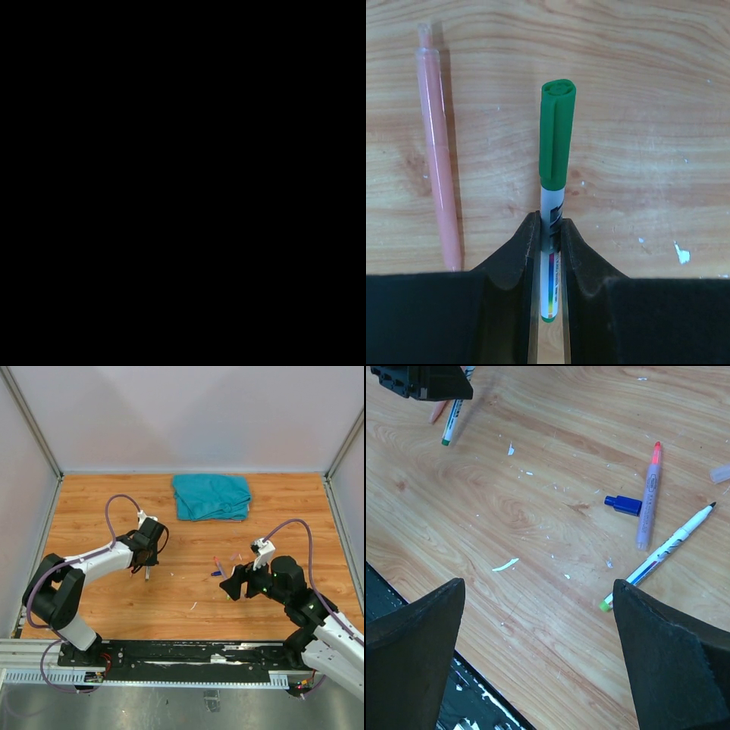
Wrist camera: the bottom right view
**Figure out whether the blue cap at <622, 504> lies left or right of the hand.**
Right

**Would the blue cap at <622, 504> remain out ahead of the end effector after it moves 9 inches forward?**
No

